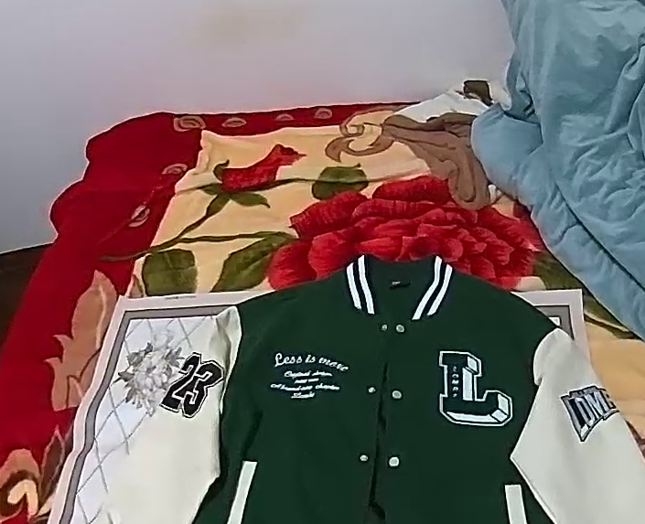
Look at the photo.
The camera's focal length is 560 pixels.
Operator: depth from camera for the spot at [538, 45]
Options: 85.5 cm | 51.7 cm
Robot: 85.5 cm
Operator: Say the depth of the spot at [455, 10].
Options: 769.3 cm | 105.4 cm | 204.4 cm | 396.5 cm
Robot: 105.4 cm
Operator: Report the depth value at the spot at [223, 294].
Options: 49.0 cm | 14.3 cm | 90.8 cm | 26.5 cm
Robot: 90.8 cm
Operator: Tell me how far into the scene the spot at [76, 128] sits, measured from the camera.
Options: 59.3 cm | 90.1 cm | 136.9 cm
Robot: 136.9 cm
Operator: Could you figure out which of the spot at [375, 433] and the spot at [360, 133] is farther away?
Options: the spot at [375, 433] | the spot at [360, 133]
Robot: the spot at [360, 133]
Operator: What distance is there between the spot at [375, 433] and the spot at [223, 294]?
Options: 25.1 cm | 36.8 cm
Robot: 36.8 cm
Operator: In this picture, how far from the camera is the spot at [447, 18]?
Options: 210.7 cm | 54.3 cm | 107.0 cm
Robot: 107.0 cm
